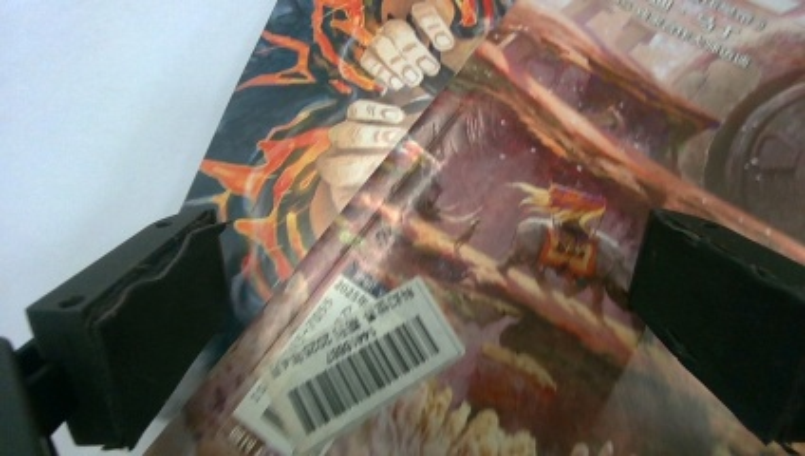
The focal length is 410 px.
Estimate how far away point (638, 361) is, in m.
0.087
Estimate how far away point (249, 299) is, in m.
0.098
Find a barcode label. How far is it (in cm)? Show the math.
Pixel: (365, 373)
Endpoints: (297, 413), (429, 335)
Apparent size = √((429 - 297)² + (413 - 335)²) = 153 px
Actual size ≈ 3.2 cm
Depth = focal length · actual size / apparent size = 410 · 3.2 / 153 = 8.6 cm
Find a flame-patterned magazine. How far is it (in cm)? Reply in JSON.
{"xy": [445, 339], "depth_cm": 9.3}
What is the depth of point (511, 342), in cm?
9.3
